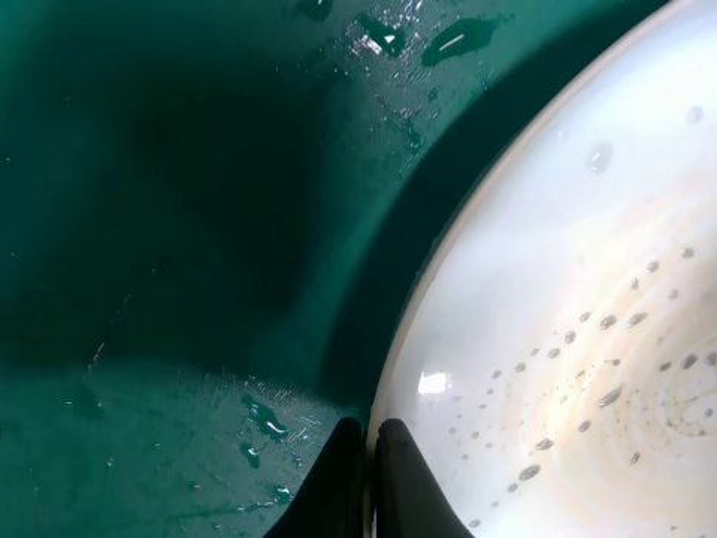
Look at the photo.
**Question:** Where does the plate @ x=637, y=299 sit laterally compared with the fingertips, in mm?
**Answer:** right: 60

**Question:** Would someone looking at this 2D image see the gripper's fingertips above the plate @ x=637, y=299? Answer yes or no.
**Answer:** no

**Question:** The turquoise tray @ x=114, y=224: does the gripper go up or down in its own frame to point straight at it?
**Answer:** up

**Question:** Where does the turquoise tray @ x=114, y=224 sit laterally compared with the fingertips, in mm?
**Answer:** left: 45

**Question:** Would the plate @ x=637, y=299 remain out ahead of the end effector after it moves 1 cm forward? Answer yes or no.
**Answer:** yes

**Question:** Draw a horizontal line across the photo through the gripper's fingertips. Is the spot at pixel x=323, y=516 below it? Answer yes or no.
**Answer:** yes

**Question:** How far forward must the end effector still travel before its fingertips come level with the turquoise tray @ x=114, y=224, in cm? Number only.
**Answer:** 1.0

